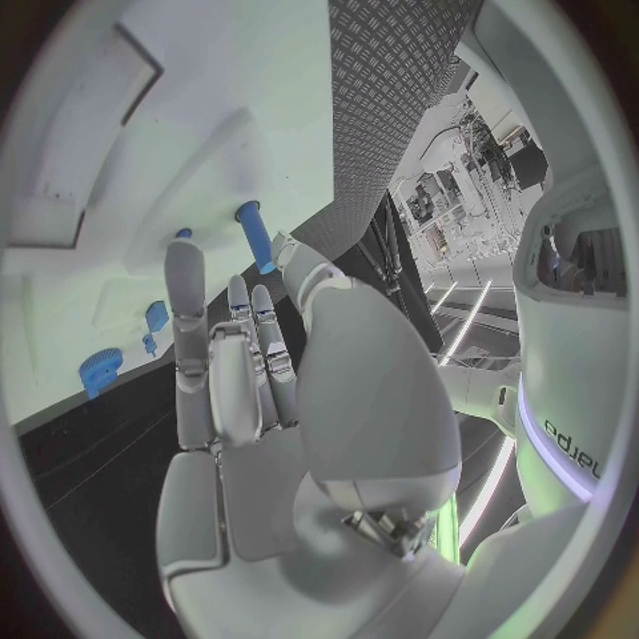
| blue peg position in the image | 254,236 |
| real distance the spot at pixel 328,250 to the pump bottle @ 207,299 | Not in the image |
